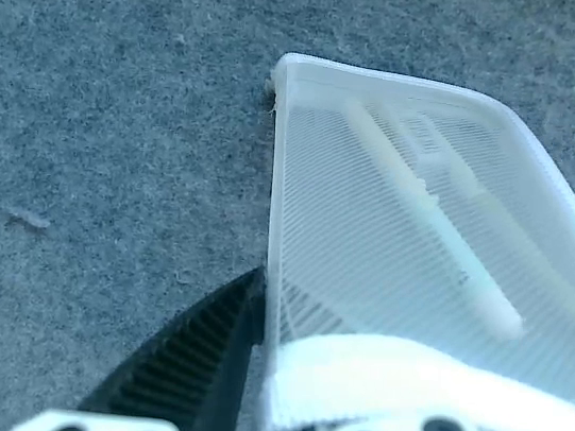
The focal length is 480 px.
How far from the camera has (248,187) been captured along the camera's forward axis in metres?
0.258

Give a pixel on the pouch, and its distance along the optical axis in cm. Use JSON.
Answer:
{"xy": [419, 234], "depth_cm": 20.6}

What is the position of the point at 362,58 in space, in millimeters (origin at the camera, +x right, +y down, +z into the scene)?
(40, -83, 256)

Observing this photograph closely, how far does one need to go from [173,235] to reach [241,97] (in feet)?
0.271

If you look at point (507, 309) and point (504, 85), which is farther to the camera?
point (504, 85)

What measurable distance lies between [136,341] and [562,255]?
0.212 m

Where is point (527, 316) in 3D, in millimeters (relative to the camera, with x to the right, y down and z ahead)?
(94, 40, 190)

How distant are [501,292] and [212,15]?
0.644ft

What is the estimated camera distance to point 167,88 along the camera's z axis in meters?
0.256

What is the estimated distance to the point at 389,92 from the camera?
0.806 ft

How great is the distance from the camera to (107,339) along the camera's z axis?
0.258 metres

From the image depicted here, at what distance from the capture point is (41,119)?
25.6 cm

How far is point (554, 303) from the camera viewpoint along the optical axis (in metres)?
0.197

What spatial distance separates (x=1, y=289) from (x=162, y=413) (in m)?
0.217

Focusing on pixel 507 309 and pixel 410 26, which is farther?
pixel 410 26

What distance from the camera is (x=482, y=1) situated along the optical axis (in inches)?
10.21

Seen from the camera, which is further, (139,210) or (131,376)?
(139,210)

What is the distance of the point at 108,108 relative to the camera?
0.255m
